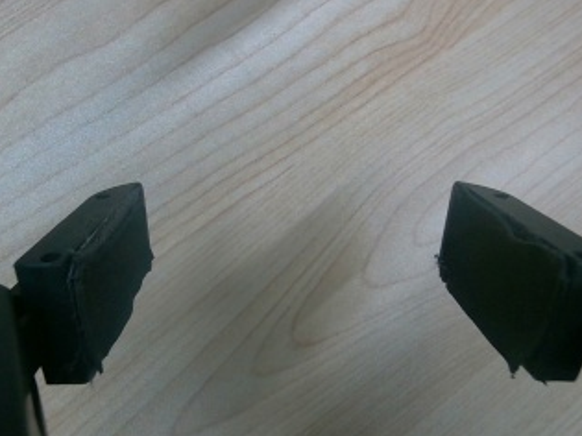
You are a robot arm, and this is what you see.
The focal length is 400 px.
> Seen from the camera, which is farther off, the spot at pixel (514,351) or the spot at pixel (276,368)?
The spot at pixel (276,368).
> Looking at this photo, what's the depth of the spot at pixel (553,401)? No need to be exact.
14 cm.
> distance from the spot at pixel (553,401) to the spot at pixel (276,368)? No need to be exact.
9 cm.
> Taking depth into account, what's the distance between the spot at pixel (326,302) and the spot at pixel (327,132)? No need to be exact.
6 cm.
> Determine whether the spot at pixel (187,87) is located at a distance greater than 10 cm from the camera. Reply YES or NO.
YES.
